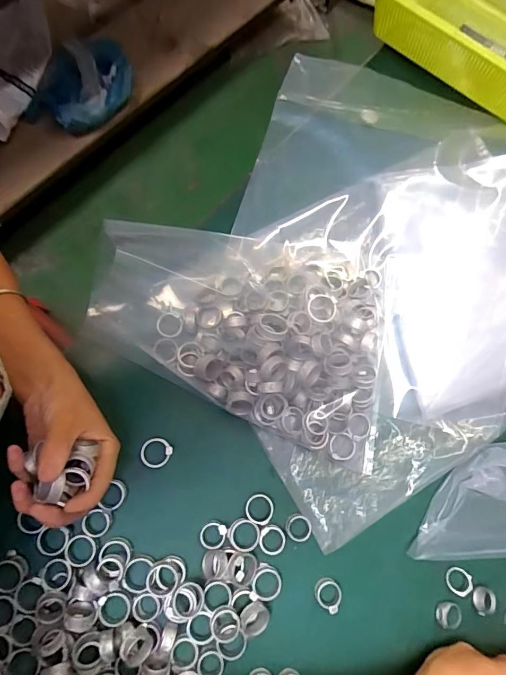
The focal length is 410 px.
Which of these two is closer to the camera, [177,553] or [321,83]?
[177,553]

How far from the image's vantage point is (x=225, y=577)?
34.9 centimetres

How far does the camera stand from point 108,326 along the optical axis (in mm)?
391

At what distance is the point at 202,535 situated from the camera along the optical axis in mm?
362

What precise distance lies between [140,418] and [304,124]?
1.208 ft

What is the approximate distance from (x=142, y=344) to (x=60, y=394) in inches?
3.54

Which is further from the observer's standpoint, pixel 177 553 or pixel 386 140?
pixel 386 140

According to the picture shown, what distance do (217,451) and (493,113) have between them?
0.495 meters

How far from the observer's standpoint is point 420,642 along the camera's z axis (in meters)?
0.360

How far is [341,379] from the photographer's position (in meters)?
0.376

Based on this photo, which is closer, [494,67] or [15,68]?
[494,67]

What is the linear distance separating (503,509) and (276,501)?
0.207m

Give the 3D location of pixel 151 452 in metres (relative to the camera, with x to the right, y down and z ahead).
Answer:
(-0.093, 0.106, 0.375)

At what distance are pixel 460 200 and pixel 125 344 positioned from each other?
0.387 m

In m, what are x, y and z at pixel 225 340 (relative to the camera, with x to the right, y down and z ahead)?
(-0.027, 0.003, 0.403)

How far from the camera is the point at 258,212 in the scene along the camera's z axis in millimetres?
449

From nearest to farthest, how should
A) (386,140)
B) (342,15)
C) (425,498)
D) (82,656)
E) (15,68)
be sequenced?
(82,656), (425,498), (386,140), (15,68), (342,15)

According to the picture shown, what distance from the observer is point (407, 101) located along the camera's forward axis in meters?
0.486

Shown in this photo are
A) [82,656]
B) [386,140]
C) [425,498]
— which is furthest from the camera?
[386,140]

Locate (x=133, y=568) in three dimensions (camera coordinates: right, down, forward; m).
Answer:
(-0.106, 0.204, 0.359)

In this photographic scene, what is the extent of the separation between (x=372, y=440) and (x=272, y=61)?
52.54 inches

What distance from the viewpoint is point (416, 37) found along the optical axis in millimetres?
462

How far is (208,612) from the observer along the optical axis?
0.345 m
